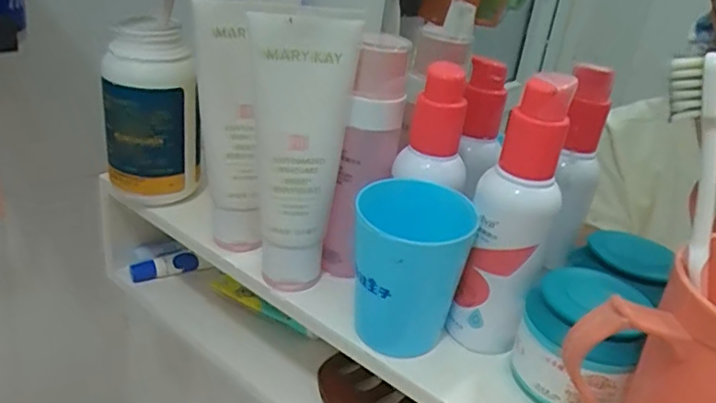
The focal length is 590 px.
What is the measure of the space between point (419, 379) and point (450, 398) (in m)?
0.019

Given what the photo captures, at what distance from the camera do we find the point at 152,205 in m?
0.432

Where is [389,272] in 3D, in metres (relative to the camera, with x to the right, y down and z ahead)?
(0.015, 0.035, 0.287)

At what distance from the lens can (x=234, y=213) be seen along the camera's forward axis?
38.8 cm

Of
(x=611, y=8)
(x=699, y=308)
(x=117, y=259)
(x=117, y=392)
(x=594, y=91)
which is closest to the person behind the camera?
(x=699, y=308)

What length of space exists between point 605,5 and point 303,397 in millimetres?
1806

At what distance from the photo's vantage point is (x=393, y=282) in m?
0.292

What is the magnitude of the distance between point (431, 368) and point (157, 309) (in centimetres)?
27.5

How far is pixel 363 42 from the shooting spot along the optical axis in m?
0.316

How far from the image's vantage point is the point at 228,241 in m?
0.400

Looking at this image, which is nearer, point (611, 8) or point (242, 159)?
point (242, 159)

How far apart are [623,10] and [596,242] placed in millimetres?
1773

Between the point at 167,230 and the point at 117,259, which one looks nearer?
the point at 167,230

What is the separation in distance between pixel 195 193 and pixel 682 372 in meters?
0.352

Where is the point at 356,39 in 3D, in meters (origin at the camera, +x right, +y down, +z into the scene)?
(-0.001, -0.087, 0.314)

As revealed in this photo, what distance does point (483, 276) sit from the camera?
312 mm

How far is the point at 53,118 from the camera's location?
21.25 inches

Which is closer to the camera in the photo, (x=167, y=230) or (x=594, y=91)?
(x=594, y=91)

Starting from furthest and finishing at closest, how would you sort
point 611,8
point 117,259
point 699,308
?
1. point 611,8
2. point 117,259
3. point 699,308

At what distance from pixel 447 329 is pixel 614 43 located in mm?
1873

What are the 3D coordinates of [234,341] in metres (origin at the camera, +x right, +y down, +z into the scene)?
(-0.098, 0.111, 0.464)

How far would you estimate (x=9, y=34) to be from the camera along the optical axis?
40.6cm

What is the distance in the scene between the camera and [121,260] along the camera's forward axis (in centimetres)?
50.5
